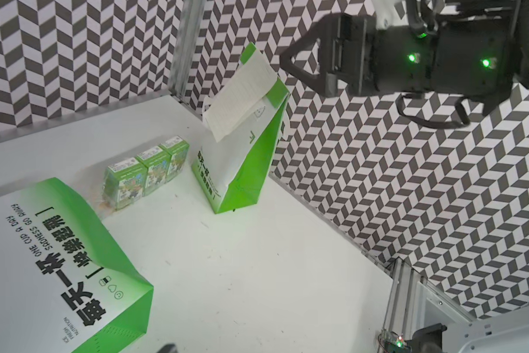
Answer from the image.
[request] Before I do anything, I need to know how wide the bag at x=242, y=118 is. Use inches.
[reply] 4.9 inches.
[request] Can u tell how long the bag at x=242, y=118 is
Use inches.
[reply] 11.0 inches.
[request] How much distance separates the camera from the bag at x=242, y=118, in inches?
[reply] 17.8 inches.
